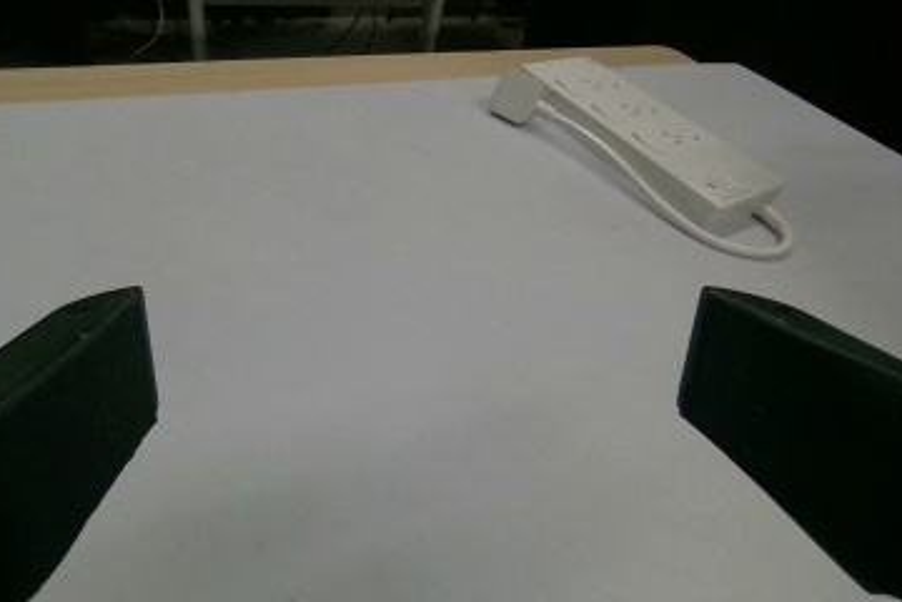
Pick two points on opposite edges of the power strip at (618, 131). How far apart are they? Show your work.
True size ≈ 23.8 cm
Endpoints: (517, 69), (789, 238)
Size in pixels = √((789 - 517)² + (238 - 69)²) = 320 px
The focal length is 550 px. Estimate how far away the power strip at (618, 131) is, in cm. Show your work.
Depth = focal length · true size / size in pixels = 550 · 23.8 / 320 = 40.9 cm
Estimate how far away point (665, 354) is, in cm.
29.9
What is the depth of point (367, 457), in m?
0.232
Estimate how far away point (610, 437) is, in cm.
25.7
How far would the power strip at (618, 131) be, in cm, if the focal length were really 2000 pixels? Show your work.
Depth = focal length · true size / size in pixels = 2000 · 23.8 / 320 = 148.8 cm
